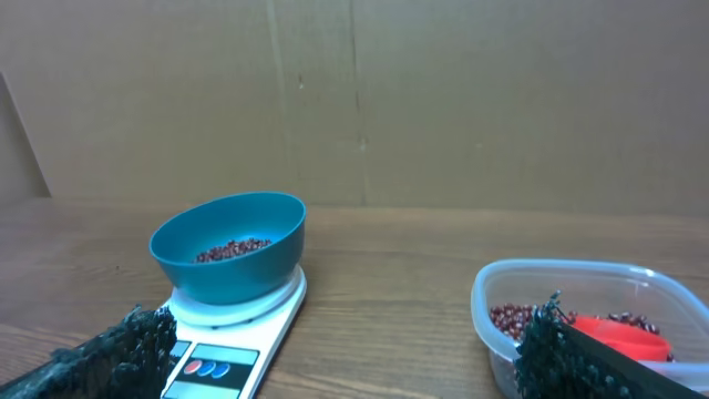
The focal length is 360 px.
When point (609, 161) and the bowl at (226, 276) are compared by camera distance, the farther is point (609, 161).
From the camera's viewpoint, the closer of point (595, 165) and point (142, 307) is point (142, 307).
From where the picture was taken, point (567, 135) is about 53 cm away.
